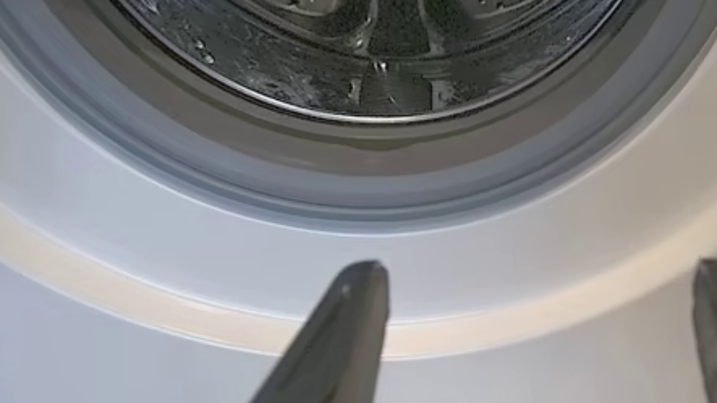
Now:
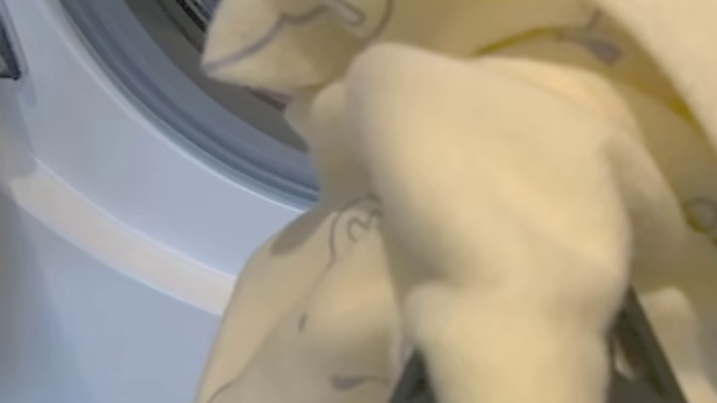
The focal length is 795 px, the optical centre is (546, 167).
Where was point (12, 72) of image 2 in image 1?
out of view
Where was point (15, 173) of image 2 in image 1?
out of view
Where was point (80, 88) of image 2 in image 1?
out of view
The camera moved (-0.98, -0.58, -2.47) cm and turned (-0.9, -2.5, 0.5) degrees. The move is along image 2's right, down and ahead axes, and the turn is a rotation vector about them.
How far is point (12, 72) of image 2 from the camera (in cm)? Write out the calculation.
Match in image 1: out of view, so can't triangulate
Estimated depth ≈ 35.5 cm
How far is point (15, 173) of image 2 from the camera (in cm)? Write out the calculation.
Match in image 1: out of view, so can't triangulate
Estimated depth ≈ 38.1 cm
